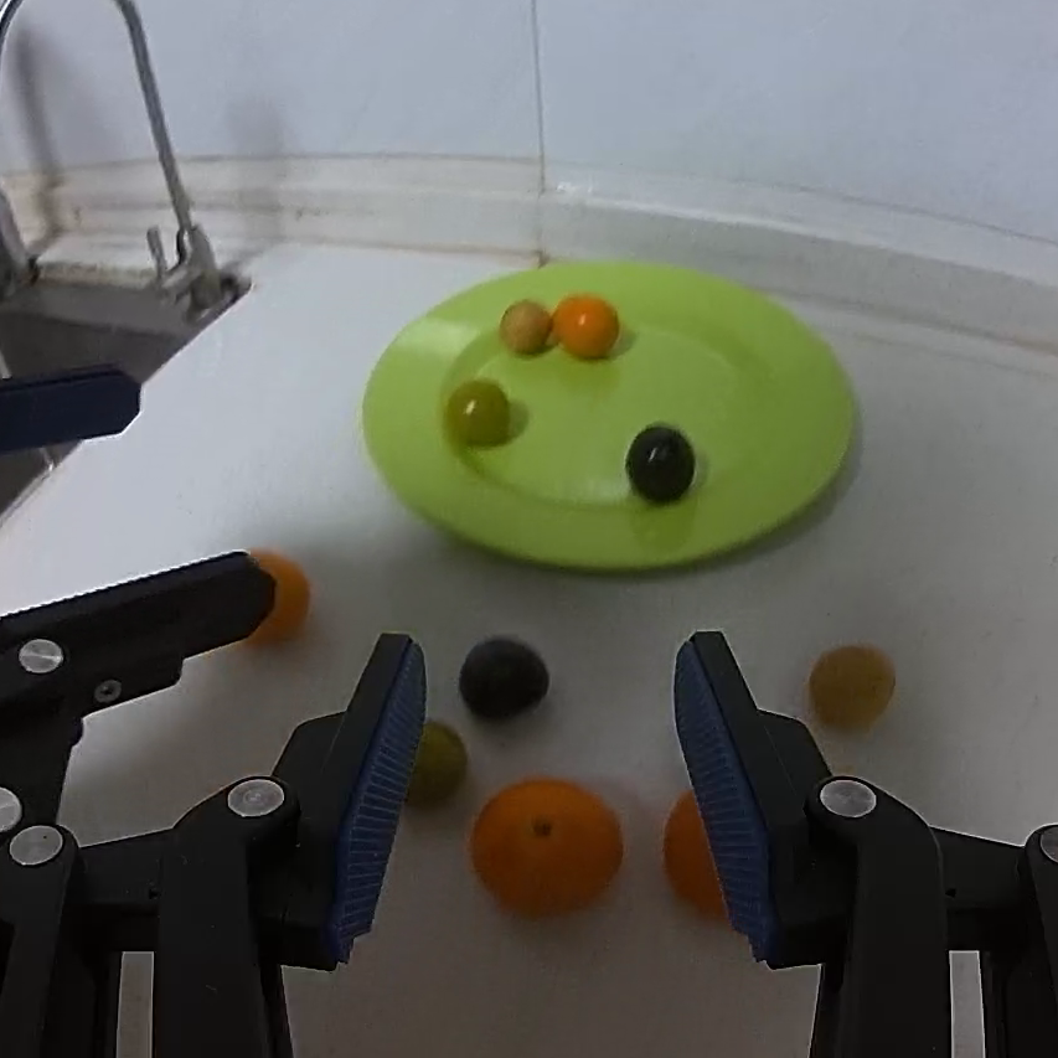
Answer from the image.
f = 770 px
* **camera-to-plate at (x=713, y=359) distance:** 37.3 cm
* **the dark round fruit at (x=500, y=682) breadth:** 2.8 cm
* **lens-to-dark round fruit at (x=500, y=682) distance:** 22.5 cm
